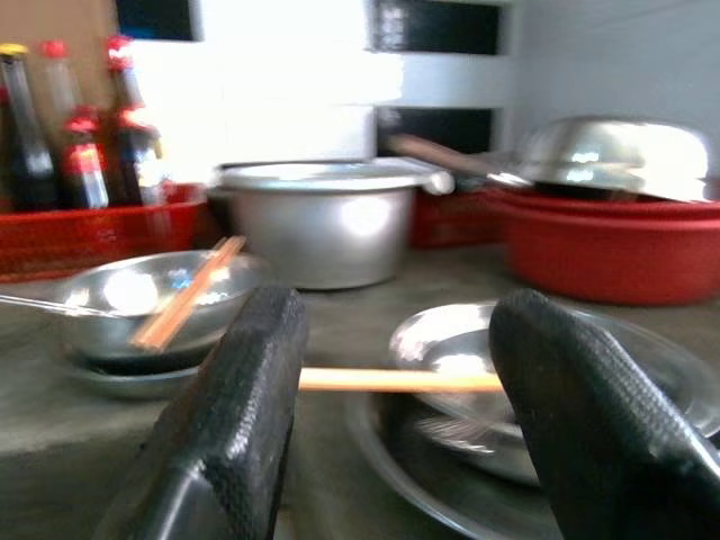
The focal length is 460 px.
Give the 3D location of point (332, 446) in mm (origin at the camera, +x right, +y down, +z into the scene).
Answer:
(-16, 101, 251)

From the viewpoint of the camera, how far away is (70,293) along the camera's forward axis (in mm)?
317

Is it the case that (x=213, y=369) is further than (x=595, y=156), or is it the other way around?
(x=595, y=156)

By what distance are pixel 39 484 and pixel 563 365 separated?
1.013 ft

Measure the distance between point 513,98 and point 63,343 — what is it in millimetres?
873

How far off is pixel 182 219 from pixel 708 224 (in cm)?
55.2

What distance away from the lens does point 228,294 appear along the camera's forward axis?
324 mm

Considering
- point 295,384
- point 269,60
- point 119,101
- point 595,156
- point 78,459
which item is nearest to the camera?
point 295,384

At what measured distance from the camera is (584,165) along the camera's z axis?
453mm

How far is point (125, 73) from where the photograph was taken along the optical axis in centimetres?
54.8

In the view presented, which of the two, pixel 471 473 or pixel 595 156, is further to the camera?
pixel 595 156

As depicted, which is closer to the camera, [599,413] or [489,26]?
[599,413]

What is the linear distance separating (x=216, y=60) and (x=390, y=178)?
455mm

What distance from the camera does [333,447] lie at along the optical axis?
0.25 meters

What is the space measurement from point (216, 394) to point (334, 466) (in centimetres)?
19.7

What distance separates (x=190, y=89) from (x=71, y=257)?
337mm

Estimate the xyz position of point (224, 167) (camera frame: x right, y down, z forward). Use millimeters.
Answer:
(-234, -166, 777)

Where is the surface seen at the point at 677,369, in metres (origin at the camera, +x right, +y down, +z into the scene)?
(0.163, 0.054, 0.232)

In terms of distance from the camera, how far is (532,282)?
505 millimetres

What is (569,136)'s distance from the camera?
0.48m

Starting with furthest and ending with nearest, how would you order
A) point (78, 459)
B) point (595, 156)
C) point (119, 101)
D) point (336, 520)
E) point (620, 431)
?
point (119, 101) → point (595, 156) → point (78, 459) → point (336, 520) → point (620, 431)

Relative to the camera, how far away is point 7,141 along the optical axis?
1.760 ft

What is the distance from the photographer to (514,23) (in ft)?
2.85
